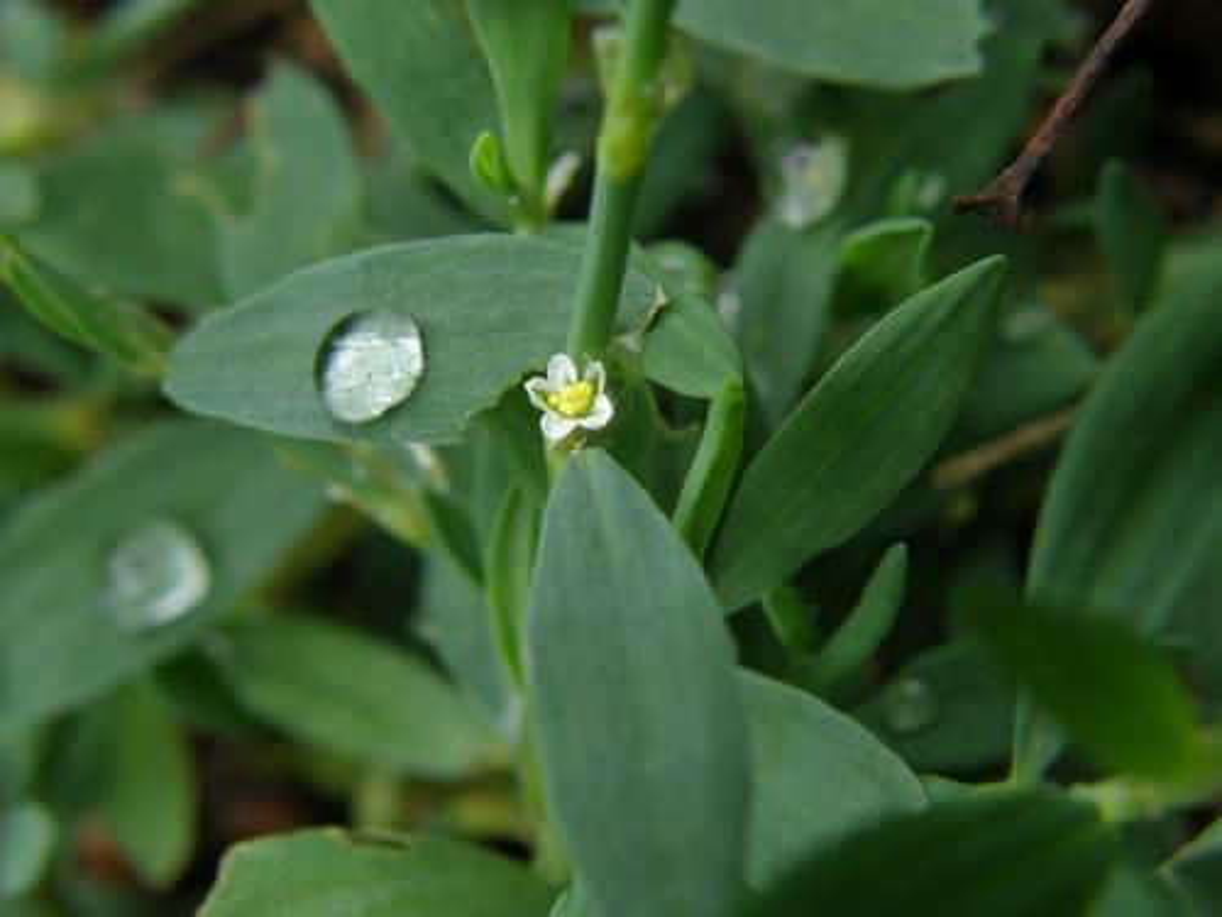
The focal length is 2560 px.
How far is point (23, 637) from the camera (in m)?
0.142
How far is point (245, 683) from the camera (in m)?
0.146
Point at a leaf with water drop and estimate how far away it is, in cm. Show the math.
Pixel: (392, 358)
Endpoints: (167, 387), (651, 284)
Size in pixels = sqrt((651 - 167)**2 + (387 - 284)**2) = 495 px
Physical size ~ 2.0 cm
Distance from the camera = focal length * physical size / size in pixels = 2560 * 2.0 / 495 = 10.3 cm
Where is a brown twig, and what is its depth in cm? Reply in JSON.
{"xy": [1003, 448], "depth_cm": 13.4}
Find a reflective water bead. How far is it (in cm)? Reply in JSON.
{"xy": [370, 365], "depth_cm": 10.5}
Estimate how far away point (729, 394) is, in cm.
9.8
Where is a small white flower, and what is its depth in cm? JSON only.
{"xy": [570, 397], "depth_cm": 10.0}
